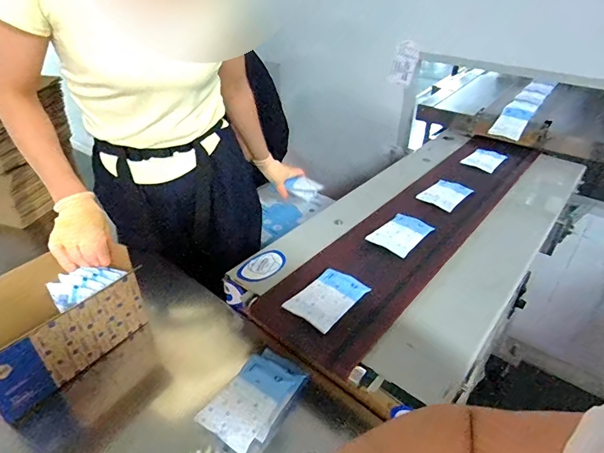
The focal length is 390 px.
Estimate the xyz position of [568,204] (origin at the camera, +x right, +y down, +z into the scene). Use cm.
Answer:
(83.5, -6.8, 123.4)

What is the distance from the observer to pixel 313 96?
1.517 metres

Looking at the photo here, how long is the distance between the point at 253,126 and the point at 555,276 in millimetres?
1179

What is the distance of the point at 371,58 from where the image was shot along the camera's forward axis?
51.57 inches

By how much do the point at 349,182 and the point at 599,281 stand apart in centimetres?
98.7

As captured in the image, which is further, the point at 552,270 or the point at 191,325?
the point at 552,270

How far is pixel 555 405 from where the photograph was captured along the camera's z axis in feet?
4.682

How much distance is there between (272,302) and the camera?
68.0cm

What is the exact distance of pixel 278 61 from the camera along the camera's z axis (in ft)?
4.743

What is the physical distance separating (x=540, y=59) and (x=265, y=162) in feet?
2.589

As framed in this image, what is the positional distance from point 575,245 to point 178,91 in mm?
1309

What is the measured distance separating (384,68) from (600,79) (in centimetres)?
60.7

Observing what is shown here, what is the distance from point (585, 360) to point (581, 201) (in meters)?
0.711

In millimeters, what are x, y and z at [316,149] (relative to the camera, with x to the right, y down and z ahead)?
(62, -331, 1698)

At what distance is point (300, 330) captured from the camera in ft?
2.194

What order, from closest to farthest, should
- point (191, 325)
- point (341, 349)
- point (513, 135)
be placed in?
point (341, 349) < point (191, 325) < point (513, 135)

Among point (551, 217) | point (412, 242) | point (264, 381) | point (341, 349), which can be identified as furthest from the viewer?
point (551, 217)

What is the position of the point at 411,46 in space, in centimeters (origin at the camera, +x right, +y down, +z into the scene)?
(35.5, -58.0, 127.3)

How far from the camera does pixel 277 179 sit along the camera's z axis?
43.97 inches

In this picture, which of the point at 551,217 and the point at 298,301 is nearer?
the point at 298,301

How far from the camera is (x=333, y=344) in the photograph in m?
0.668

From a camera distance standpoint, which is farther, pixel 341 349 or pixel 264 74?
pixel 264 74

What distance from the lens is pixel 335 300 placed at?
0.649m
